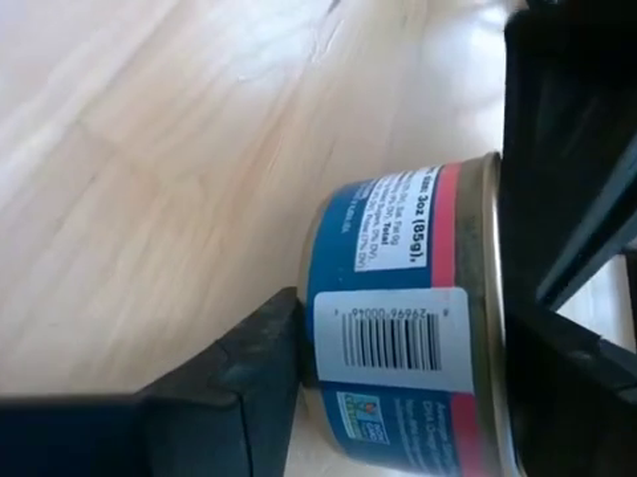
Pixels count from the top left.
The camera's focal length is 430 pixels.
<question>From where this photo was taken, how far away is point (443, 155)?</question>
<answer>About 7.2 inches.</answer>
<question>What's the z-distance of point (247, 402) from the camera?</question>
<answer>About 2.5 inches.</answer>
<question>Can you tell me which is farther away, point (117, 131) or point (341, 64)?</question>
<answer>Point (341, 64).</answer>
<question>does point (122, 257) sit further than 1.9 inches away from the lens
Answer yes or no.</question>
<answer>Yes.</answer>
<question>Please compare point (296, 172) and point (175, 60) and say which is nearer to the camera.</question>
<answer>Point (175, 60).</answer>
